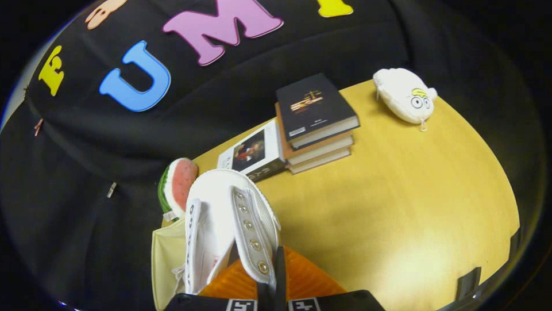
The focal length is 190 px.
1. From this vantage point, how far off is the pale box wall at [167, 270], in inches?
Estimated at 12.5 in.
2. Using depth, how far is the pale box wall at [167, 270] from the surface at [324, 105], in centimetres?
~60.5 cm
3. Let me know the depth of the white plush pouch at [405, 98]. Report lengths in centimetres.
Depth: 36.1 cm.
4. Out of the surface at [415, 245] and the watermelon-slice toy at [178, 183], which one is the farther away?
The watermelon-slice toy at [178, 183], by depth.
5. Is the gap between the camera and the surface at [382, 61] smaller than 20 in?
no
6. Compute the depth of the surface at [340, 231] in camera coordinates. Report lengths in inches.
Close to 13.4 in.
